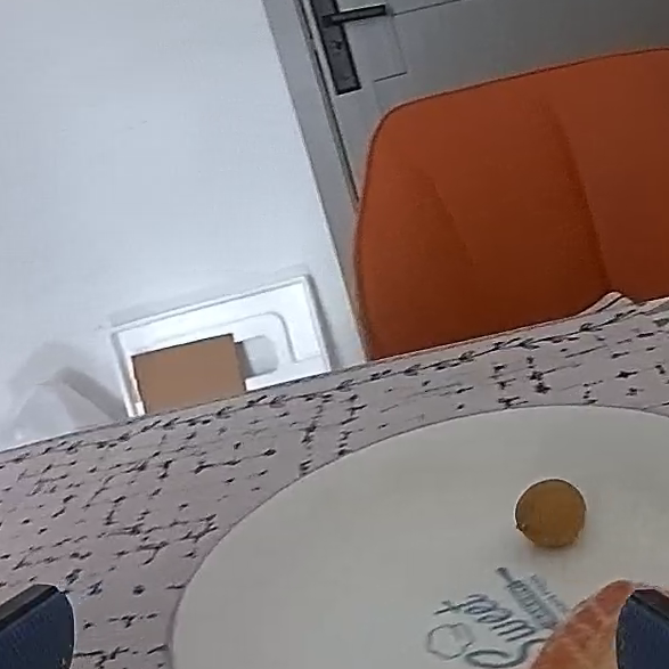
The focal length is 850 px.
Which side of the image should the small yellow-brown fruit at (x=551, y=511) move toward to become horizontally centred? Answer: left
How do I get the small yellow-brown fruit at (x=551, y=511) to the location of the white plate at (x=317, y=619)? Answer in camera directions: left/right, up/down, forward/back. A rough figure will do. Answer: 9 centimeters to the left / 4 centimeters down / 0 centimeters forward
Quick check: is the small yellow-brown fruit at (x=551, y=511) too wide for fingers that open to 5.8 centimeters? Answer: nope
